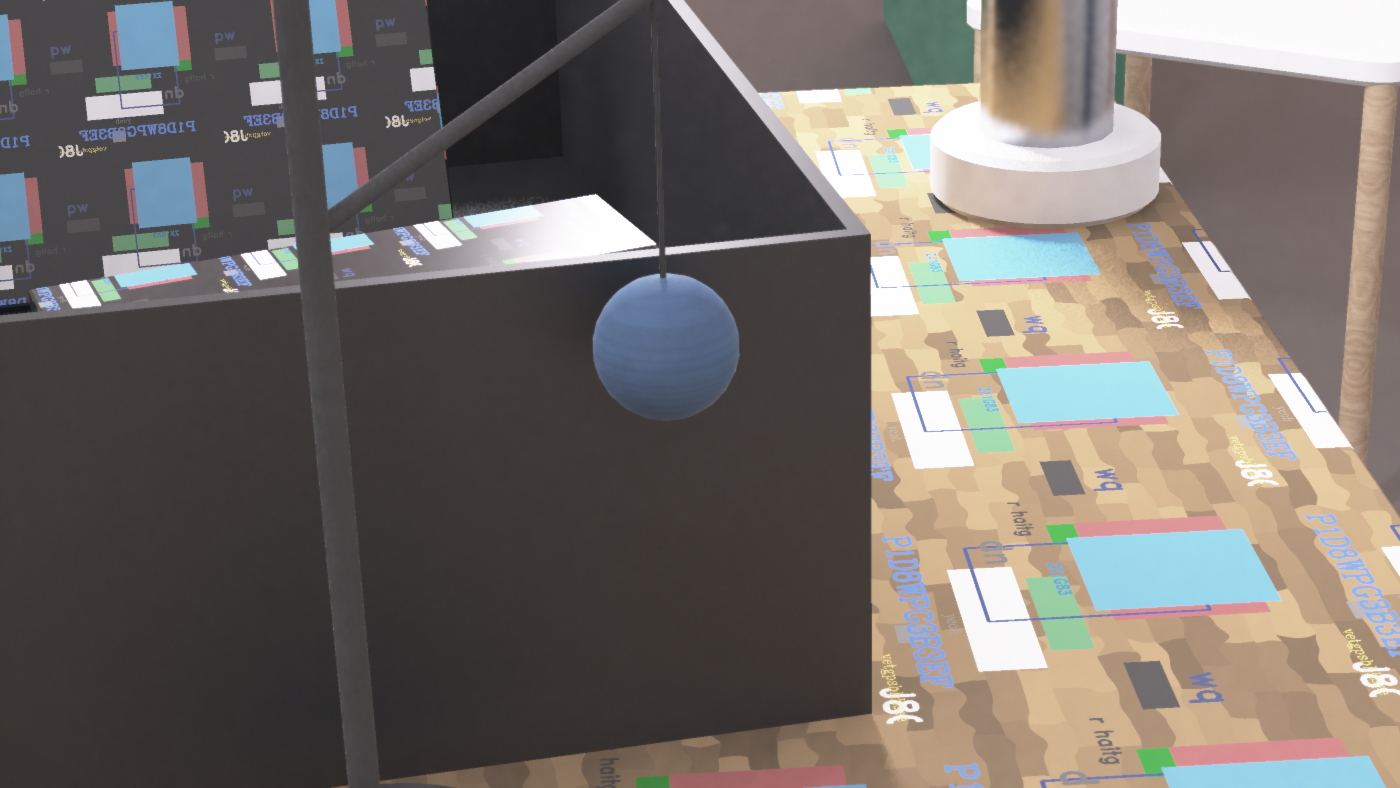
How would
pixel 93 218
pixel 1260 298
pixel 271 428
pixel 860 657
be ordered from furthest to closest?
pixel 1260 298 → pixel 93 218 → pixel 860 657 → pixel 271 428

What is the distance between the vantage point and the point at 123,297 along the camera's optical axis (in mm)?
831

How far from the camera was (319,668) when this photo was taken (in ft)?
2.68

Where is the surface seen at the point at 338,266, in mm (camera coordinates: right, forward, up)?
(-118, 851, 42)

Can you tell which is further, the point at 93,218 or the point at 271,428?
the point at 93,218

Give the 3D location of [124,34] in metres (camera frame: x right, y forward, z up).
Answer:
(-0.254, 1.153, 0.159)

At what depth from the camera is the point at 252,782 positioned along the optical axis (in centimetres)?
82.8

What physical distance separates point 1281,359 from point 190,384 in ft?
1.76

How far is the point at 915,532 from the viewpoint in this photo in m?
0.99

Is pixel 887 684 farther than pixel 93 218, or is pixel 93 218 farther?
pixel 93 218

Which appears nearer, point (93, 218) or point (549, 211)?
point (549, 211)

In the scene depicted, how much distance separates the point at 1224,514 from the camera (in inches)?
39.14

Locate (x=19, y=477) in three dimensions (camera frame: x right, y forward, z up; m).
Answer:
(-0.201, 0.771, -0.025)

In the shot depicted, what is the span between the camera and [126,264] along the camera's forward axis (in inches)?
44.81

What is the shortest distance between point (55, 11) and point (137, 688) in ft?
1.46

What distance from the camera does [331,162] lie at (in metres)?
1.16

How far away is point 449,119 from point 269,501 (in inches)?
24.07

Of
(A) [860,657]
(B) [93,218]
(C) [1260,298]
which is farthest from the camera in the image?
(C) [1260,298]

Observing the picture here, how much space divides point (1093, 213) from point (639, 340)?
0.58 m

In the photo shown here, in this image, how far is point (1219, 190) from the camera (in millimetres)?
3323

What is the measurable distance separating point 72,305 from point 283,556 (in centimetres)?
10.9

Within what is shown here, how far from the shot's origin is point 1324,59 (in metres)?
2.29

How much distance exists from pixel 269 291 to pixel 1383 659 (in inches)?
15.72
